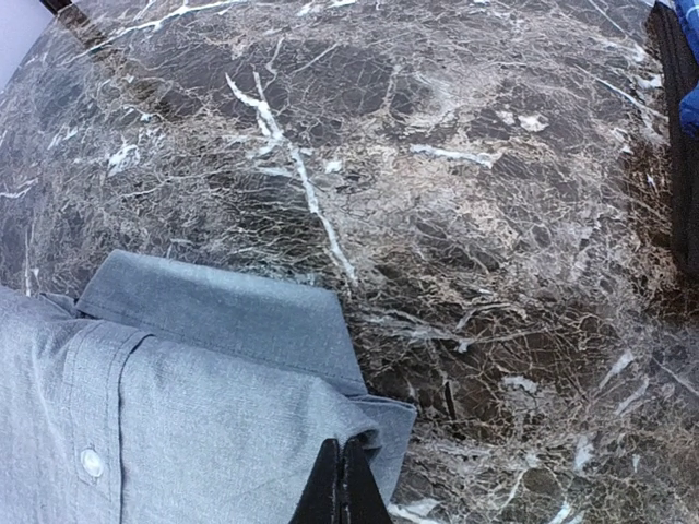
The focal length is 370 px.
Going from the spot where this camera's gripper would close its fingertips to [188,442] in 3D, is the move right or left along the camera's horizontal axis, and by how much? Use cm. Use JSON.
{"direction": "left", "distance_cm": 5.0}

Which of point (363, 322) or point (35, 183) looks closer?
point (363, 322)

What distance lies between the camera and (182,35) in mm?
254

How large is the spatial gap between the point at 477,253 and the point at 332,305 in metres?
0.07

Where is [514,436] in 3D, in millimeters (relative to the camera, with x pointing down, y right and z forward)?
(74, 74, 135)

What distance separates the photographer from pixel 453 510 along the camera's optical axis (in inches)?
5.19

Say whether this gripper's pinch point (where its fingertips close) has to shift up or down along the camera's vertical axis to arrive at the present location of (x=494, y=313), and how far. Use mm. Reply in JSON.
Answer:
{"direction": "up", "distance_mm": 30}

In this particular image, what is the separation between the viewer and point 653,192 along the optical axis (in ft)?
0.48

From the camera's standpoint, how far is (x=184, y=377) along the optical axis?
0.11m

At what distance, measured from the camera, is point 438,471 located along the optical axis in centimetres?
13.8

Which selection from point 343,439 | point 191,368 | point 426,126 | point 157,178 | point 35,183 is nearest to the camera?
point 343,439

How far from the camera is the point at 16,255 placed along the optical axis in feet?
0.77

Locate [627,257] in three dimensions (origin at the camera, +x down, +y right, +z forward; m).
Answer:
(-0.003, 0.138, 0.143)

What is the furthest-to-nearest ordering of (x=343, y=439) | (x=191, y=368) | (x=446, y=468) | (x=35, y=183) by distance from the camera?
1. (x=35, y=183)
2. (x=446, y=468)
3. (x=191, y=368)
4. (x=343, y=439)

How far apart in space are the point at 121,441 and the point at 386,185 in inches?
6.34

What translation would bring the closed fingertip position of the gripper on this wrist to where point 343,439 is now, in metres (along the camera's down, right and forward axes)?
(-0.005, 0.001, -0.001)

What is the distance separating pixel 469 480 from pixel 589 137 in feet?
0.59

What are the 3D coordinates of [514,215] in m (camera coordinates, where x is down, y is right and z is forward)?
(-0.022, 0.082, 0.160)

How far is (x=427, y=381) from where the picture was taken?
0.15 metres

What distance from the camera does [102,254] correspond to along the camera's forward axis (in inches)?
8.14

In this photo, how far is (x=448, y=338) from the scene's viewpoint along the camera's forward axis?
153 mm

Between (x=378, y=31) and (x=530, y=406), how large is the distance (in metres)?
0.23

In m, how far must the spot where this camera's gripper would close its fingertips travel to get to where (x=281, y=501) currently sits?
0.03

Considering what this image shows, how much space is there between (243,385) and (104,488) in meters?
0.08

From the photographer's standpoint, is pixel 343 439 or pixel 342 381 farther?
pixel 342 381

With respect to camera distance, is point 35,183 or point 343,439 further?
point 35,183

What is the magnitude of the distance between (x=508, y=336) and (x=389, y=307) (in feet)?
0.18
